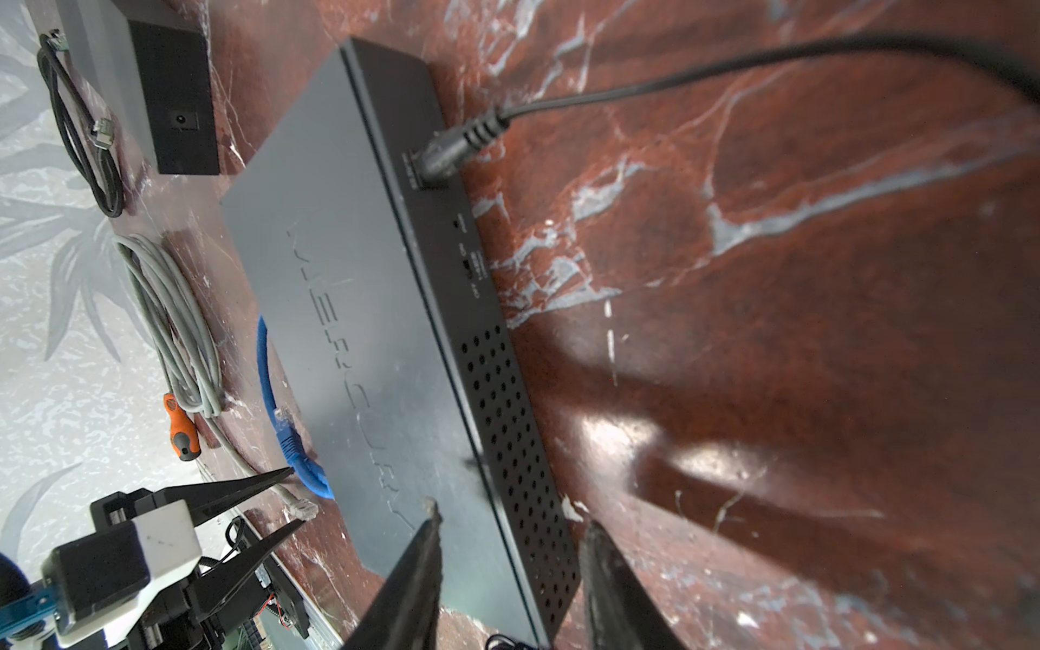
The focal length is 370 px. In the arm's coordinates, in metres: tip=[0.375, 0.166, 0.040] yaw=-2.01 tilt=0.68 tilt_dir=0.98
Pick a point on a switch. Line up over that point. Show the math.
Switch: pixel (348, 314)
Spot straight below the gripper: (528, 508)
Gap right in the picture ≈ -0.060 m
Gap up in the picture ≈ 0.044 m
Picture right, in the arm's axes = (cos(yaw), sin(yaw)) = (cos(-2.01), sin(-2.01)) = (-0.425, -0.905)
Picture up, in the arm's axes = (-sin(yaw), cos(yaw)) = (0.905, -0.425)
Move = gap right * picture right + gap up * picture up = -0.060 * (-0.425, -0.905) + 0.044 * (0.905, -0.425) = (0.065, 0.036) m
Goal = tip + move = (0.375, 0.166) + (0.065, 0.036) = (0.440, 0.202) m
Distance to move = sqrt(0.065^2 + 0.036^2) = 0.074 m
Lined up to begin with (within 0.02 m)? 0.074 >= 0.02, so no
